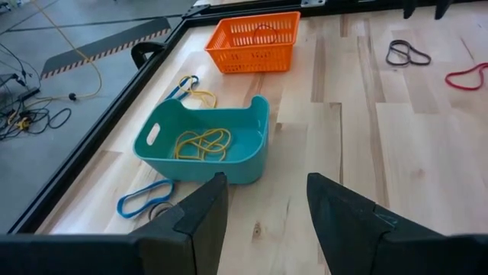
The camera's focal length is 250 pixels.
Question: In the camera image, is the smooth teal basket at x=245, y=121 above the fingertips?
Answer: yes

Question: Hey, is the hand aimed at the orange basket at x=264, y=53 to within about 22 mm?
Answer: no

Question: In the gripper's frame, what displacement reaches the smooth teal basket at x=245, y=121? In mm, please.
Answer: 12 left / 34 down / 223 forward

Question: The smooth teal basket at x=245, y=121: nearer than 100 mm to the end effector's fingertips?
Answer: no

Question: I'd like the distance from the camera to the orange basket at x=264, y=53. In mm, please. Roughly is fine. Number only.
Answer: 399

